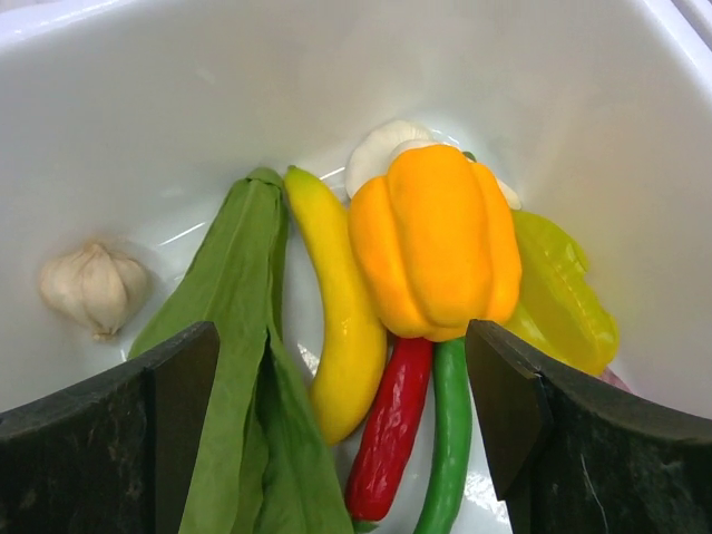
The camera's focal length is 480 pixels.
<question>Given point (661, 292) and point (625, 23), return the one farther from the camera.</question>
<answer>point (661, 292)</answer>
<question>Given point (172, 495) and point (566, 107), return the one farther from the camera.</question>
<answer>point (566, 107)</answer>
<question>Given point (589, 104) and point (598, 273), return the one farther from the camera.</question>
<answer>point (598, 273)</answer>
<question>From where this photo was taken, how far away is point (291, 388), in inches?</question>
<answer>8.8</answer>
<question>What's the distance between point (598, 273) and point (291, 388), in inches?</question>
<answer>6.5</answer>
<question>Any idea how far point (589, 104) is from point (661, 292), in inches?</question>
<answer>3.5</answer>
